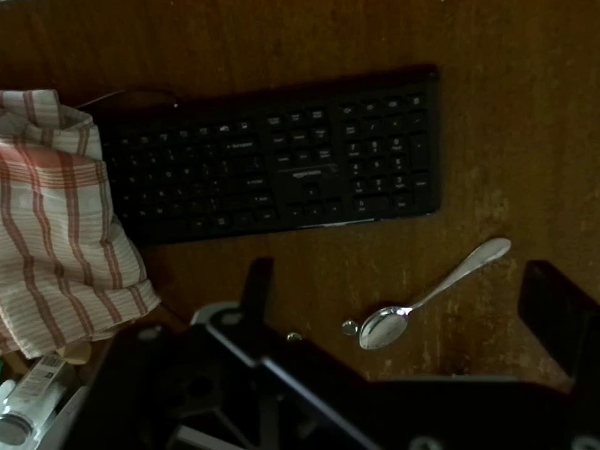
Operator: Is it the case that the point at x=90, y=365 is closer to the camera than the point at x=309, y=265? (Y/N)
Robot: N.
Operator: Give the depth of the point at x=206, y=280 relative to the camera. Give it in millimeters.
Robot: 522
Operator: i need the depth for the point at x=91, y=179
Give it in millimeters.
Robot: 408
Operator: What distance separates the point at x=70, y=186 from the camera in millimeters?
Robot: 398
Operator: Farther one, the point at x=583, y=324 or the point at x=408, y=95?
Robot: point at x=408, y=95
